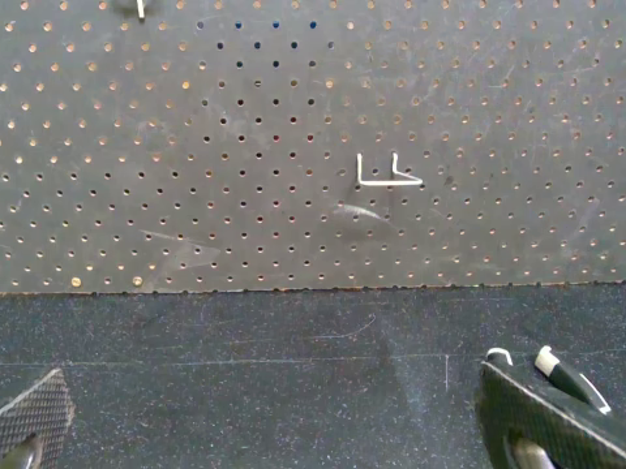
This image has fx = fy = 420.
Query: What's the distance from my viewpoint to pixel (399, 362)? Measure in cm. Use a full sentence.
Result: Measured from the camera, pixel (399, 362) is 31 centimeters away.
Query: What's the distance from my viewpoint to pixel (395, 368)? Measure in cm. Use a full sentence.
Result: Measured from the camera, pixel (395, 368) is 30 centimeters away.
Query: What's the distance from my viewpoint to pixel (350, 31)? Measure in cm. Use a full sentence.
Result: Measured from the camera, pixel (350, 31) is 30 centimeters away.
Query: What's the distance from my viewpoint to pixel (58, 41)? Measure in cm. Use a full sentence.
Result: Measured from the camera, pixel (58, 41) is 27 centimeters away.
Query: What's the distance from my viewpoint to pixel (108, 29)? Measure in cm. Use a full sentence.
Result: Measured from the camera, pixel (108, 29) is 28 centimeters away.
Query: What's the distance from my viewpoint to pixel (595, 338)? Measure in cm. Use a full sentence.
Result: Measured from the camera, pixel (595, 338) is 35 centimeters away.
